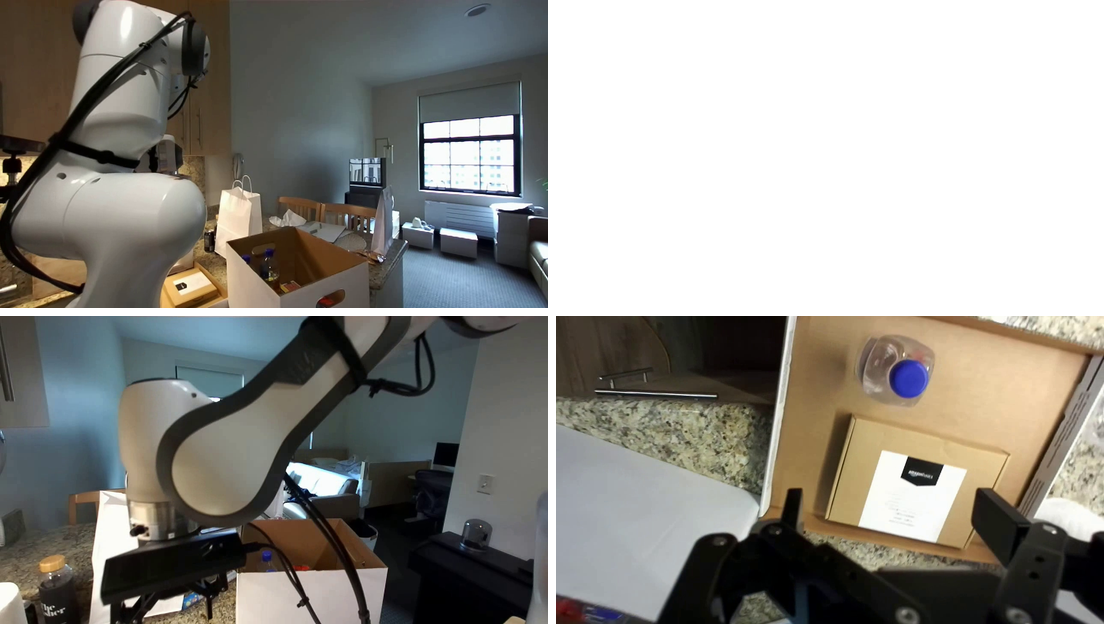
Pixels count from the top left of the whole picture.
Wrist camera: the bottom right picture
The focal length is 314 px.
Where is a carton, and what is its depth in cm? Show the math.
Pixel: (916, 483)
Edge pixels: (905, 537), (929, 433)
Size in pixels = √((929 - 905)² + (537 - 433)²) = 107 px
True size ≈ 16.6 cm
Depth = focal length × true size / size in pixels = 314 × 16.6 / 107 = 48.7 cm
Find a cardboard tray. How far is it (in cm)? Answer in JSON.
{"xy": [975, 393], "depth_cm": 43.5}
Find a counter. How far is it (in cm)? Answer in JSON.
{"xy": [696, 440], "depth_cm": 46.6}
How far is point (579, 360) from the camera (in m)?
1.24
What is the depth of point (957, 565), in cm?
55.1
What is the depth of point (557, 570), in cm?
25.8
